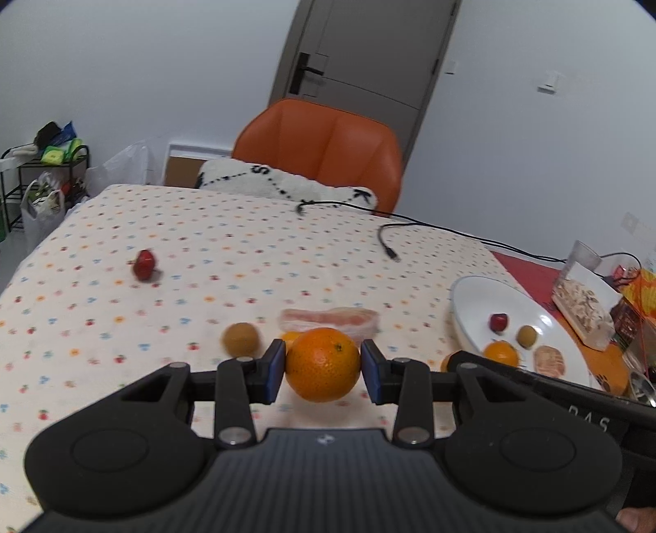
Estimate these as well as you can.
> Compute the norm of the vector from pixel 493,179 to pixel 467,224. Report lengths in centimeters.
approximately 24.5 centimeters
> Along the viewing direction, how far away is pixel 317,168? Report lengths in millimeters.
approximately 851 millimeters
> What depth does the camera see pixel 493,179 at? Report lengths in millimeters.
approximately 1094 millimeters
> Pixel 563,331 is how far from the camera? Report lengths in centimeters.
approximately 30.0 centimeters
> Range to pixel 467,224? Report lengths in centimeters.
approximately 124.8 centimeters
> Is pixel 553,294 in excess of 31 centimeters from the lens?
yes
